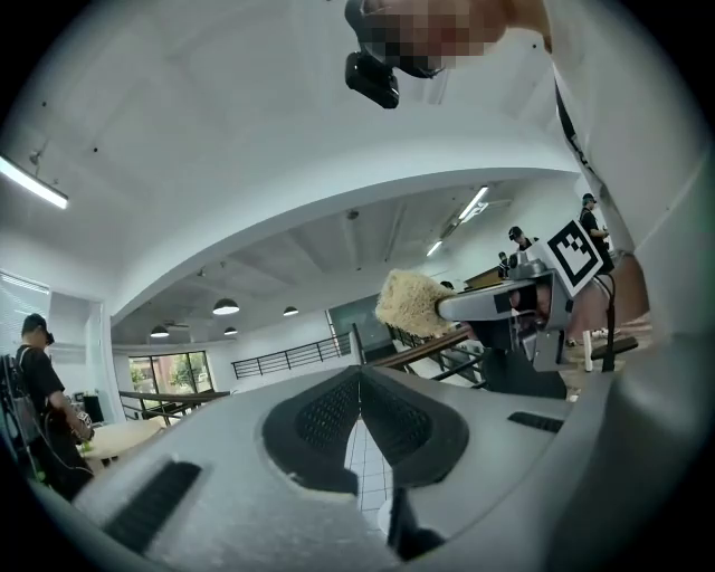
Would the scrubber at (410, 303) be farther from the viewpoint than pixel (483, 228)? no
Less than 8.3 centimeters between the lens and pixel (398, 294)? no
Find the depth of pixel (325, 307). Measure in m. 6.316 meters
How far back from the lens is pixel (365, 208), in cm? 351.5 centimeters
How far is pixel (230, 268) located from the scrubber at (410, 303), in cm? 486.1 centimeters
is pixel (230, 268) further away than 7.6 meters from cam no
